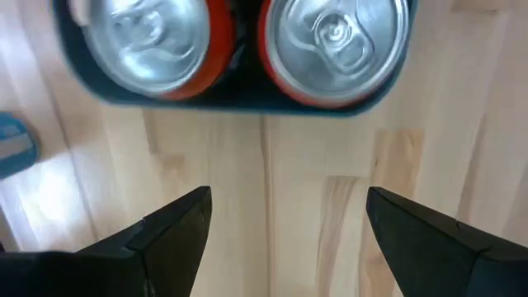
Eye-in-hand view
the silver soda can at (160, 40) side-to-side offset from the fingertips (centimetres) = left: 5
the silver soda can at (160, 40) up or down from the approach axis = up
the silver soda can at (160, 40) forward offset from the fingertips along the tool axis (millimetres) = 25
